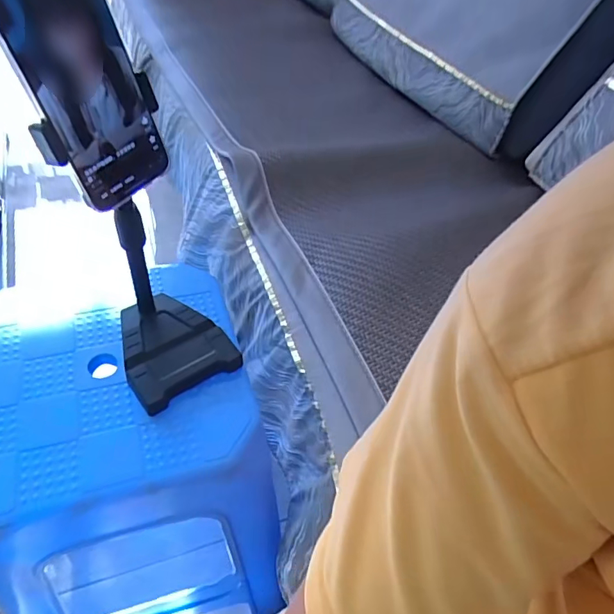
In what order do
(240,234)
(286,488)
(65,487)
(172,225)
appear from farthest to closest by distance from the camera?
(172,225), (240,234), (286,488), (65,487)

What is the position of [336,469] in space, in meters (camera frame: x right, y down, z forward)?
(0.029, 0.165, 0.489)

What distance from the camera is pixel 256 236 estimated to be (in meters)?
0.680

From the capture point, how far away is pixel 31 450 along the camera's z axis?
1.333ft

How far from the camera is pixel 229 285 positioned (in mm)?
688

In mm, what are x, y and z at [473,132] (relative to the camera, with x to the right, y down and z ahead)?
(287, -301, 872)

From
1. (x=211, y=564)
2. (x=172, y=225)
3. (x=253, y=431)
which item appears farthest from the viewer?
(x=172, y=225)

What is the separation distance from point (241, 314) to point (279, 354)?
0.129 m

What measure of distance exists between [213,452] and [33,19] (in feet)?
1.124

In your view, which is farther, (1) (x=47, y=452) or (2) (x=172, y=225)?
(2) (x=172, y=225)

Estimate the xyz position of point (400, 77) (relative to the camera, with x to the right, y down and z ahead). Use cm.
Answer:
(19.2, -47.9, 104.3)

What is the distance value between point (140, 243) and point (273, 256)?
236 millimetres

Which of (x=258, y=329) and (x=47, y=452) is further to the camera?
(x=258, y=329)

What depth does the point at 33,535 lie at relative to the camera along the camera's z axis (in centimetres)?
39.0

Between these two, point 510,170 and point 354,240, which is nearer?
point 354,240

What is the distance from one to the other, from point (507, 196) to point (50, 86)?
67.5cm

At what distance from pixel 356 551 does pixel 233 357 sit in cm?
28.0

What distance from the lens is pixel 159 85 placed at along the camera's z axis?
3.389 ft

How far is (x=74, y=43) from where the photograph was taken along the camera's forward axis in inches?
11.51

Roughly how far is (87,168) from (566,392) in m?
0.300

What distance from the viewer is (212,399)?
46.6 centimetres

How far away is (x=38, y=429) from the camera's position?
42.1 centimetres

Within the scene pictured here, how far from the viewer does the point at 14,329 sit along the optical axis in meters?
0.486
